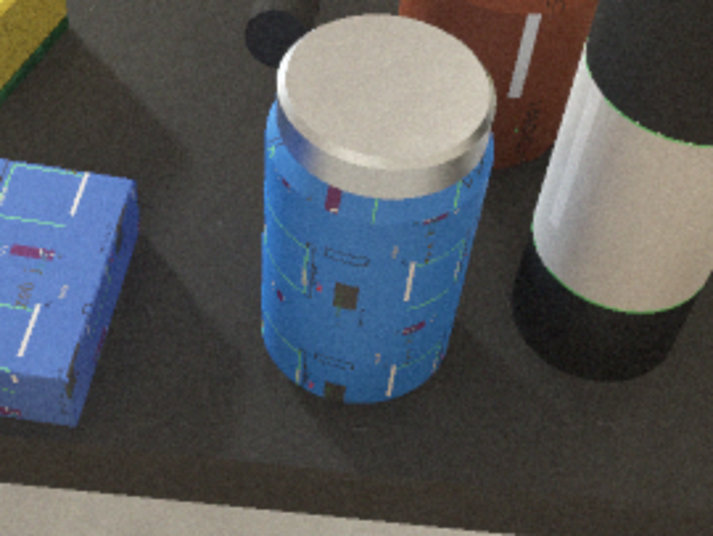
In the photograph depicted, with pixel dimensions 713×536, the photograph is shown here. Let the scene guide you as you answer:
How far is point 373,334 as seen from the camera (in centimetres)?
35.8

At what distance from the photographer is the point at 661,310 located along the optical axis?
377mm

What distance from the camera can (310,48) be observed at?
32.8cm

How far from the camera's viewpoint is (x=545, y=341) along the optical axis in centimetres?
40.5

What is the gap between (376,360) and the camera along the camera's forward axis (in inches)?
14.53

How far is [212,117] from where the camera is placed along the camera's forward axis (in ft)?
1.541

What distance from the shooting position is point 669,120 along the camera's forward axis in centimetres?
31.4

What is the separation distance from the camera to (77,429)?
381mm

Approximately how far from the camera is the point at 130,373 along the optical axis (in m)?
0.395
